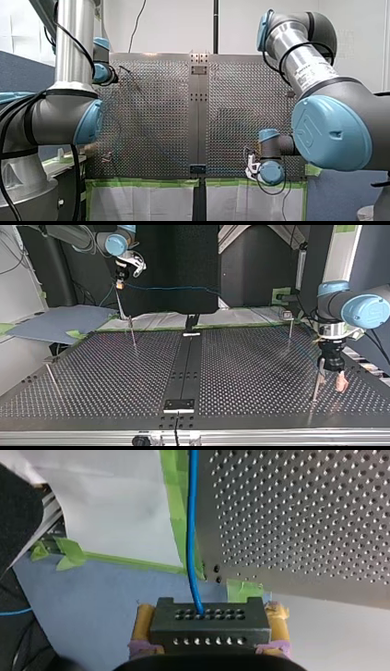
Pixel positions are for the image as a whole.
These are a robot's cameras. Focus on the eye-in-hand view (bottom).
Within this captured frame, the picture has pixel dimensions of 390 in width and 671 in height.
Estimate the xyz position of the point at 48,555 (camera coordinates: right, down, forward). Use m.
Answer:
(-0.338, -0.011, 0.783)

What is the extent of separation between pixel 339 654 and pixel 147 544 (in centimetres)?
48.2

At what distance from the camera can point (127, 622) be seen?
0.841 meters

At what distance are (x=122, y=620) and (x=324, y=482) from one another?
1.973 ft

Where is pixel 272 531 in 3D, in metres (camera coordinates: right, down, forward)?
(0.120, -0.045, 0.511)

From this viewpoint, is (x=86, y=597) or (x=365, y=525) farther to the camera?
(x=86, y=597)

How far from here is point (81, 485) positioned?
59.1cm

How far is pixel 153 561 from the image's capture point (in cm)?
67.2

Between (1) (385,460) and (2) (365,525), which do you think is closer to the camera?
(1) (385,460)

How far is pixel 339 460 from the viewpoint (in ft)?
1.302

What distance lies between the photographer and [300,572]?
556 millimetres

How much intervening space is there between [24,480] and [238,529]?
1.350 ft

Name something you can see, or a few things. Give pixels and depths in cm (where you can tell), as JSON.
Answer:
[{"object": "connector", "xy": [206, 627]}, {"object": "cable", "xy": [192, 508]}, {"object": "table", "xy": [329, 508], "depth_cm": 45.0}, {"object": "green tape", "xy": [170, 492], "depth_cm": 52.1}]

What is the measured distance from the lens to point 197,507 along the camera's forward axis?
1.725 ft

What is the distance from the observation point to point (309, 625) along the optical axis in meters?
0.685

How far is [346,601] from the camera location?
56.9 centimetres

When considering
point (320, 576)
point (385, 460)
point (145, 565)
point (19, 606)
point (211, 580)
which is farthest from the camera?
point (19, 606)

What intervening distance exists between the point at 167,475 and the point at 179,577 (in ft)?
0.820
